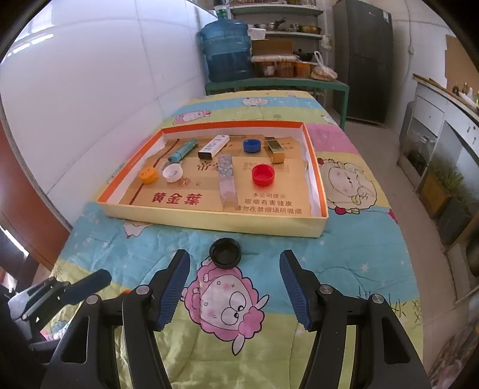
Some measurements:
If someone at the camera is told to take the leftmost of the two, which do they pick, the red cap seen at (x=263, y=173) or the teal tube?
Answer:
the teal tube
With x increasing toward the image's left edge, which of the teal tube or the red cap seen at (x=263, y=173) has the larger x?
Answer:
the teal tube
